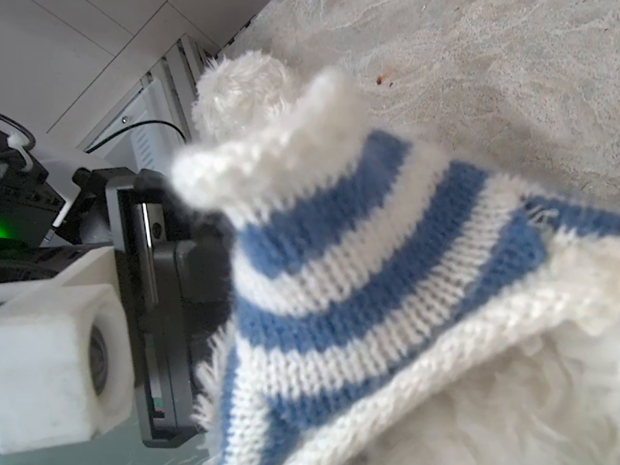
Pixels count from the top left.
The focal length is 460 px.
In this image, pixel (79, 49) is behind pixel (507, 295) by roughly 59.2 centimetres.
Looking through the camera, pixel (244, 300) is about 8.1 centimetres away.
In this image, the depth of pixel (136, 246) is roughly 19.5 centimetres.
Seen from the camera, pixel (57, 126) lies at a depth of 73.4 centimetres.
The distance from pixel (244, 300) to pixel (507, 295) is 4.5 centimetres.
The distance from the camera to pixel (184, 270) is 18.5 centimetres.
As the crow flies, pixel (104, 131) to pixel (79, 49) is 10.4 centimetres.
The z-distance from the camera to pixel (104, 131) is 73.6 centimetres.
